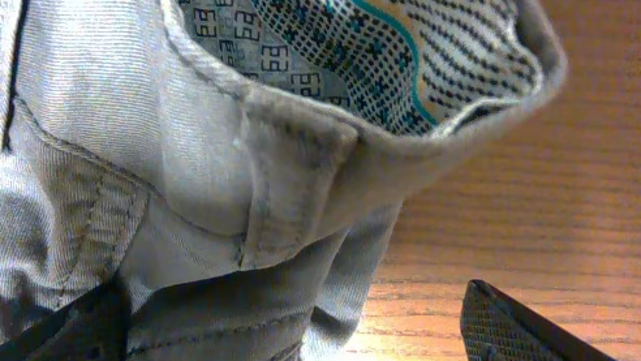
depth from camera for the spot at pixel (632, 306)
roughly 13.4 centimetres
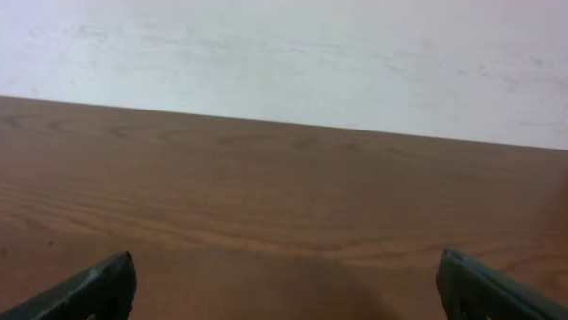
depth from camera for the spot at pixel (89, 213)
roughly 35.2 centimetres
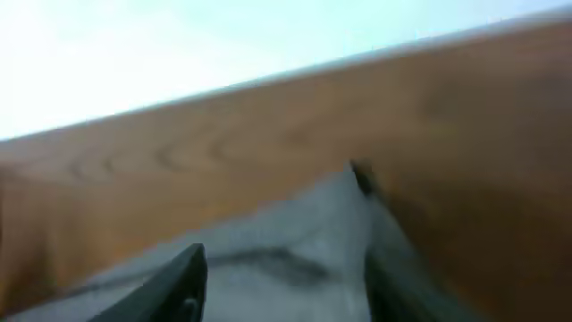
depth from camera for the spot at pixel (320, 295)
roughly 21.8 centimetres
